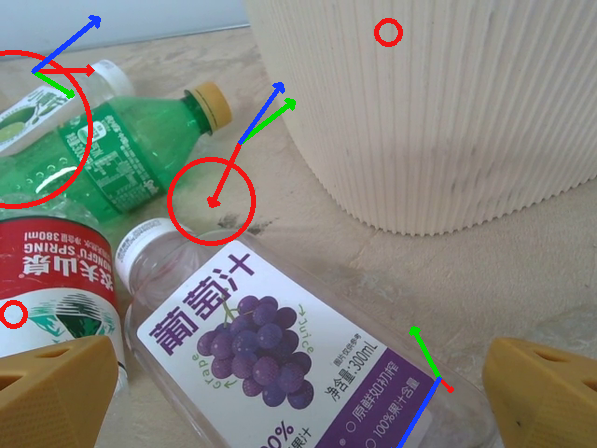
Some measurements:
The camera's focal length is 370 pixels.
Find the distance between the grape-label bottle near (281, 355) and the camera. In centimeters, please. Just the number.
12.0
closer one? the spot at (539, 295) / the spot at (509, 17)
spot at (509, 17)
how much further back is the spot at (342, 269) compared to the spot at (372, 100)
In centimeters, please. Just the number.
5.8
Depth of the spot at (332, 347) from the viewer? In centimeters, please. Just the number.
11.8
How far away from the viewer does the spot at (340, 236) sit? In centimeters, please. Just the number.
19.6
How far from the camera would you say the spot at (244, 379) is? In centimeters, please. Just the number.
11.7
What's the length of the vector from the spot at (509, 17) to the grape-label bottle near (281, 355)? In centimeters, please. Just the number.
11.8
